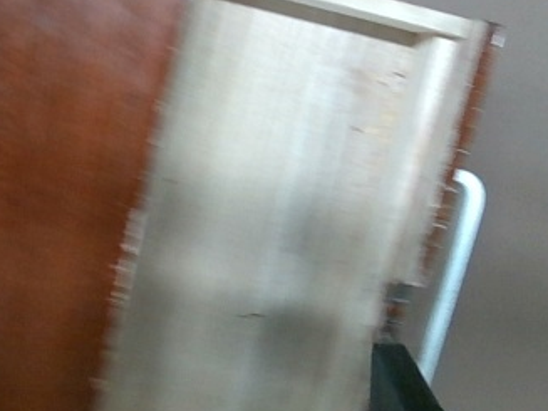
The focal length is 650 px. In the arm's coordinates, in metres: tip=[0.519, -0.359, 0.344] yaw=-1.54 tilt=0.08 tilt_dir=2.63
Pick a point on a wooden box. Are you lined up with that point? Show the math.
Wooden box: pixel (320, 104)
Spot straight below the gripper: (221, 163)
Gap right in the image ≈ 0.060 m
Gap up in the image ≈ 0.035 m
Image right, in the arm's axes = (cos(yaw), sin(yaw)) = (cos(-1.54), sin(-1.54)) = (0.031, -1.000)
Image up, in the arm's axes = (-sin(yaw), cos(yaw)) = (1.000, 0.031)
Move = gap right × image right + gap up × image up = 0.060 × (0.031, -1.000) + 0.035 × (1.000, 0.031) = (0.037, -0.059) m
Target = tip + move = (0.519, -0.359) + (0.037, -0.059) = (0.556, -0.418) m
Distance to move = √(0.037² + (-0.059)²) = 0.070 m
Lined up (within 0.02 m)? 0.070 ≥ 0.02, so no
